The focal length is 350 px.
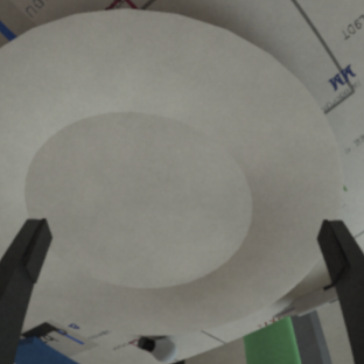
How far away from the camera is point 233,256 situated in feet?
0.726

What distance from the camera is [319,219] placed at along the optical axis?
0.626 feet

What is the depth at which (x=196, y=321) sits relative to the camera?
0.252m

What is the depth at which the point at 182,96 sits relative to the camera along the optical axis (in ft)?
0.498

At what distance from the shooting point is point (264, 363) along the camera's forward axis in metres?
0.488

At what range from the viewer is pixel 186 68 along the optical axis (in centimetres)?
14.1

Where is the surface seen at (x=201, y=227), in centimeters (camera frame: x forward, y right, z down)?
(20.6, 1.1, 2.7)

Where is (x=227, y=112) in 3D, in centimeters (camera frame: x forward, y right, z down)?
(15.6, 2.1, -3.2)

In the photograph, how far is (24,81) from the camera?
0.468ft

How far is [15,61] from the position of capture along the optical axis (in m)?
0.135
